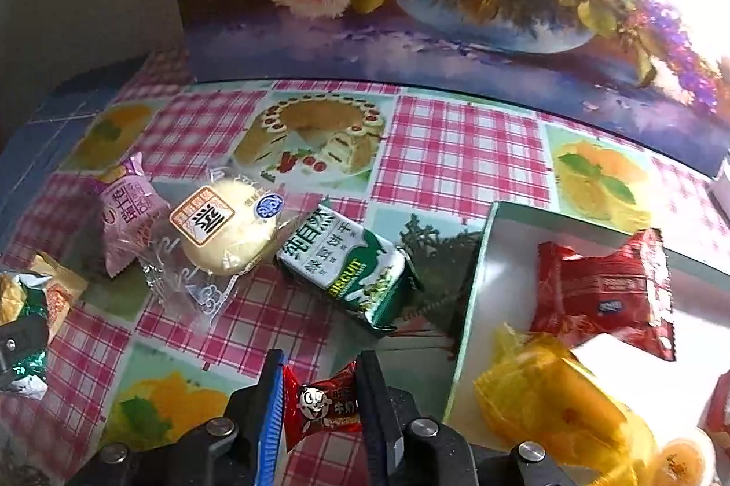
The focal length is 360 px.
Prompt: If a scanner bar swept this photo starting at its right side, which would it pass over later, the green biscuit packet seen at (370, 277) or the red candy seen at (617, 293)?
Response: the green biscuit packet

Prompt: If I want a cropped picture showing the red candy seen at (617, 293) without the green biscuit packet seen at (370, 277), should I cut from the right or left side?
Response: left

